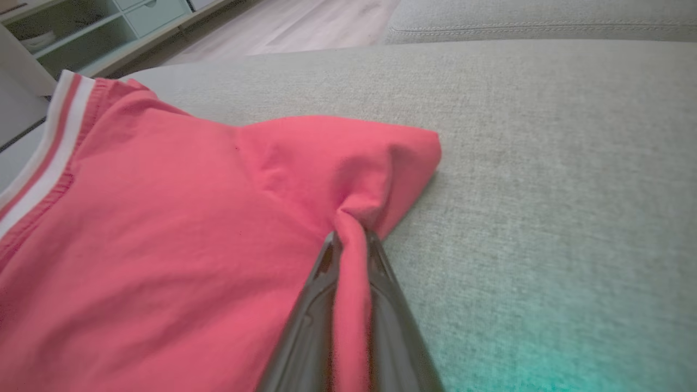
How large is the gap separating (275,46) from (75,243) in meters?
1.63

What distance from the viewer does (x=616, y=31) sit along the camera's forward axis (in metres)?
0.28

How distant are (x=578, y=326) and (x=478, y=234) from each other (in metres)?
0.04

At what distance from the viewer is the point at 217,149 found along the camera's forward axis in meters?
0.13

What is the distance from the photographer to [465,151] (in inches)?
4.50

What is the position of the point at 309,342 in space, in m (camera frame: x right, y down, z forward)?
(-0.009, 0.028, 0.061)

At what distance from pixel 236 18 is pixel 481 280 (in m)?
2.77

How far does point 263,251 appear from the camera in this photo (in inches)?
3.83

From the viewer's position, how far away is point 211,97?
8.62 inches

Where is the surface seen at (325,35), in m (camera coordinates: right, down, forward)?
(-0.118, -0.930, 1.353)

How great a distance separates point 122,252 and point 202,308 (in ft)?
0.13

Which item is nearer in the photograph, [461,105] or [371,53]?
[461,105]

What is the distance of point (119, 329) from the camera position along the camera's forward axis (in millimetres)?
86

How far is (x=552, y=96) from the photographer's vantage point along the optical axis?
0.13m

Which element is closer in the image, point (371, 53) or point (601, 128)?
point (601, 128)

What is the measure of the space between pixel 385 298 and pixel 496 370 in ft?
0.11

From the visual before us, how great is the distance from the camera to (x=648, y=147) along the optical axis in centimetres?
9.7

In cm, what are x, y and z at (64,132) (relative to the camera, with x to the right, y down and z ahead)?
(-14.6, -4.4, 13.1)

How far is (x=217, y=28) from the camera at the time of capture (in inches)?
79.38

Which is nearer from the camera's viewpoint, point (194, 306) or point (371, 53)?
point (194, 306)

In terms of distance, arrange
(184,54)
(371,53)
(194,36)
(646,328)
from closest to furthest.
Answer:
1. (646,328)
2. (371,53)
3. (184,54)
4. (194,36)

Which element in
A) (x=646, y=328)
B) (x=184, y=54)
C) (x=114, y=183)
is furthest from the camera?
(x=184, y=54)

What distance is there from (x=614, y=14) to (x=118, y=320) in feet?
1.64
